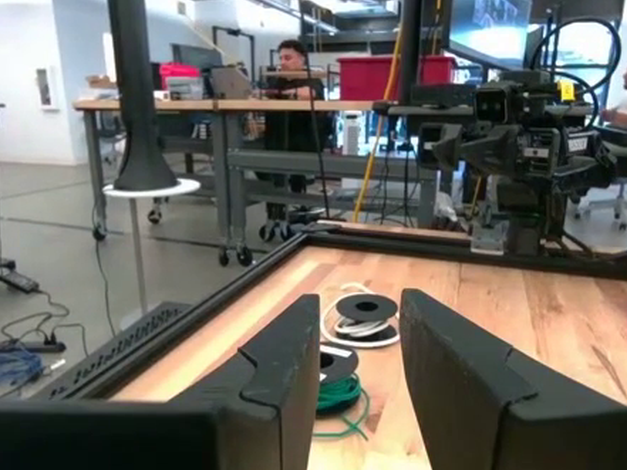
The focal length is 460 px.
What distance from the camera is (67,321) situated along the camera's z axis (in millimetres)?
2116

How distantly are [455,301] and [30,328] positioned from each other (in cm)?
208.7

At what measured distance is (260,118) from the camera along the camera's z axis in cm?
306.5

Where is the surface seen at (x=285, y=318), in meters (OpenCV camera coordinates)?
(-0.005, 0.016, 0.087)

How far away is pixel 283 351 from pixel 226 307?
520 mm

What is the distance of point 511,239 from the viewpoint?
0.72m

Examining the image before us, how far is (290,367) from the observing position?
0.223 ft

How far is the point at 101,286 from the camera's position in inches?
99.25

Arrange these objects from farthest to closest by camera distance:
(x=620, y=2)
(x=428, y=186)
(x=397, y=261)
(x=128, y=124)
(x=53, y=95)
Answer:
(x=53, y=95) → (x=620, y=2) → (x=428, y=186) → (x=128, y=124) → (x=397, y=261)

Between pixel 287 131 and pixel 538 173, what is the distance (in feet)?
8.15

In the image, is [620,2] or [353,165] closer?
[353,165]

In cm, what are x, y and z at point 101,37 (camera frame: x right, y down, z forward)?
(-271.4, -253.3, 589.1)

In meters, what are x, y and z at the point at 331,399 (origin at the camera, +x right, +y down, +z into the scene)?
(0.015, 0.137, 0.381)

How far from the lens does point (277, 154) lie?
2.56 m

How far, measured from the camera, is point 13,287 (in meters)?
2.50

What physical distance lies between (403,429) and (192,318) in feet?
0.87

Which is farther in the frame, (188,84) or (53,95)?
(53,95)

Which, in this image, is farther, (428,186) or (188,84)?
(188,84)

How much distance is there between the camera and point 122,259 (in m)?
2.92

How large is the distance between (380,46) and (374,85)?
10.851ft

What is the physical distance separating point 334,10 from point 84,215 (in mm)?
3284

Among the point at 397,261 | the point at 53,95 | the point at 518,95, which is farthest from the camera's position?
the point at 53,95

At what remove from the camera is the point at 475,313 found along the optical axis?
0.56 m
